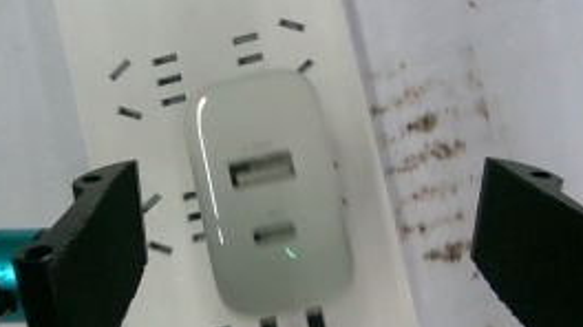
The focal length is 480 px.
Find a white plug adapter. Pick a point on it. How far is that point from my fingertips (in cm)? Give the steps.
Where the fingertips would meet: pixel (300, 219), depth ≈ 11.2 cm
White plug adapter: pixel (263, 169), depth ≈ 14.2 cm
Ahead = object depth - fingertip depth = 14.2 - 11.2 = 3.0 cm
Right of the fingertips ≈ -0.8 cm
Down from the fingertips ≈ -1.3 cm
Straight-line distance = √(ahead² + right² + down²) = √(3.0² + (-0.8)² + (-1.3)²) = 3.4 cm
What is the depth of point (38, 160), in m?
0.178
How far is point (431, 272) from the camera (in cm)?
16.6
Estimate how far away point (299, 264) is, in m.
0.141
